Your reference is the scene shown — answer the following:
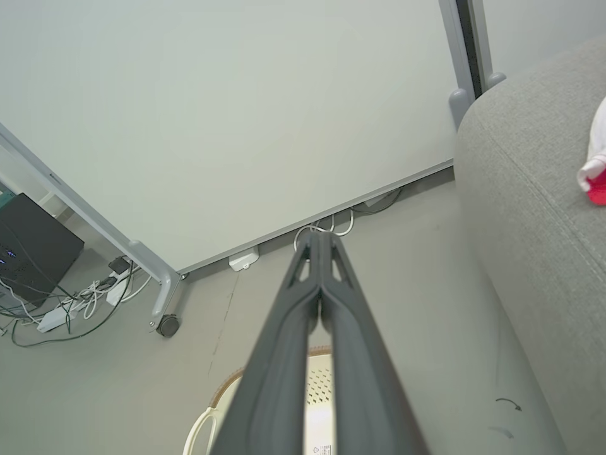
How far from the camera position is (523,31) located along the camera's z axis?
0.553 meters

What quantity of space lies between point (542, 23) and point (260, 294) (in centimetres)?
87.5

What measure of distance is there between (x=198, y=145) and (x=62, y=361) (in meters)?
1.001

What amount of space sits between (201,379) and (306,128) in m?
0.639

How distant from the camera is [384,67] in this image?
0.610 metres

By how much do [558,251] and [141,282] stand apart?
1.365m

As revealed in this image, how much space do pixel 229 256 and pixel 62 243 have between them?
4.838 ft

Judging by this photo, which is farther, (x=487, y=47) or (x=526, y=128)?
(x=487, y=47)

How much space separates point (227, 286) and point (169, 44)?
0.645m

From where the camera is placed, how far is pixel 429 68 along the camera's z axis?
0.607m

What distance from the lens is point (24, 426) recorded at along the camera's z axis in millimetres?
964

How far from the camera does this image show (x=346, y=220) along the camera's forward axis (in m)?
0.892

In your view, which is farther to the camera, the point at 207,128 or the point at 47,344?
the point at 47,344

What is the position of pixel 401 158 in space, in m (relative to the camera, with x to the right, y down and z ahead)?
(0.239, -0.169, 0.737)

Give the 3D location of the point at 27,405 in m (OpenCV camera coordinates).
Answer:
(-0.933, 0.602, 1.046)

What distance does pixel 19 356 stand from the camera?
134.9 centimetres

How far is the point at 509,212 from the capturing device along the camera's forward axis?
0.282 metres

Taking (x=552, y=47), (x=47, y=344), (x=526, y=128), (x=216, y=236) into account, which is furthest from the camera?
(x=47, y=344)

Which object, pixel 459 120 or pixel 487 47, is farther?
pixel 459 120

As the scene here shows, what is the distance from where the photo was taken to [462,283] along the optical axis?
57.9 cm

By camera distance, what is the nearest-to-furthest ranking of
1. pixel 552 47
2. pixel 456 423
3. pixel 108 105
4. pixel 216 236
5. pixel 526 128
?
pixel 526 128
pixel 456 423
pixel 552 47
pixel 108 105
pixel 216 236

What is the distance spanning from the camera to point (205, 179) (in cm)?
79.2

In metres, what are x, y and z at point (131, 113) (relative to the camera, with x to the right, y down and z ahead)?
(-0.376, -0.250, 0.690)
